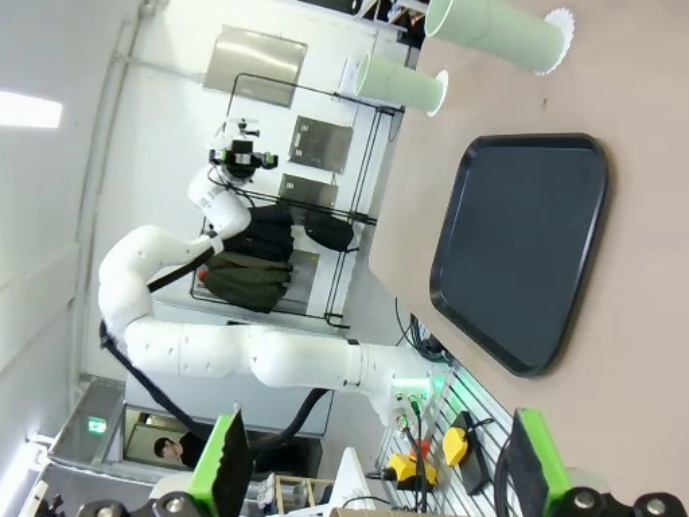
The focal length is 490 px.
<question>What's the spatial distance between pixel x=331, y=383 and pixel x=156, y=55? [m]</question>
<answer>4.05</answer>
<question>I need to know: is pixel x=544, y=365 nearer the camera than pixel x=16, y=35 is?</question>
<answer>yes</answer>
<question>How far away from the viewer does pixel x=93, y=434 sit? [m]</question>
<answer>4.19</answer>
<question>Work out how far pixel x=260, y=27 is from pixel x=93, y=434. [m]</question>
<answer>4.18</answer>
